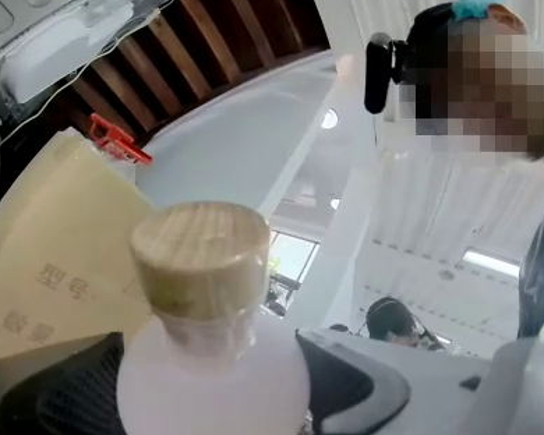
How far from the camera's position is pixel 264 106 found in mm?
1396

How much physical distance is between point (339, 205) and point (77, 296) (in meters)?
1.87

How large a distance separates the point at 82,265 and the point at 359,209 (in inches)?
73.47

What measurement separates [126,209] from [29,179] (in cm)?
11.5

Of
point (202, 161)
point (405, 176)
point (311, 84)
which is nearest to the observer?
point (202, 161)

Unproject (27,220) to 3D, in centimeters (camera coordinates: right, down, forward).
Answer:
(-21.6, -0.2, 10.9)

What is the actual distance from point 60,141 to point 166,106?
167.6 centimetres

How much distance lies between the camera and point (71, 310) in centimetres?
15.1

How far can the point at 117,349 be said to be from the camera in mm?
72

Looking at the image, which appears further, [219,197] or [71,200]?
[219,197]

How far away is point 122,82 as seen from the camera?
127.6cm

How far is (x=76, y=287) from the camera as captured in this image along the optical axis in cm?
15.3

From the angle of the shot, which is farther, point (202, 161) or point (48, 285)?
point (202, 161)

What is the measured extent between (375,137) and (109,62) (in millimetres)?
2177

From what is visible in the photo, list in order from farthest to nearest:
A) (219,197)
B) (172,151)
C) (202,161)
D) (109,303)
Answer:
(172,151) > (202,161) > (219,197) > (109,303)

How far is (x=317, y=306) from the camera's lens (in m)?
1.38

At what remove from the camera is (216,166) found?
112.0 centimetres

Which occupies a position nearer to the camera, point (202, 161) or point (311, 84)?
point (202, 161)

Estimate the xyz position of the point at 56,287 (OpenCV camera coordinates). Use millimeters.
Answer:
(-216, 72, 135)

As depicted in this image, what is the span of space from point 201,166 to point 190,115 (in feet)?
3.45

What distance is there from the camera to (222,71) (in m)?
1.37

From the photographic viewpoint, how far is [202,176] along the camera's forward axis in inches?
43.61

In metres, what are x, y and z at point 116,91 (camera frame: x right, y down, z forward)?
(-1.173, -1.072, 1.265)
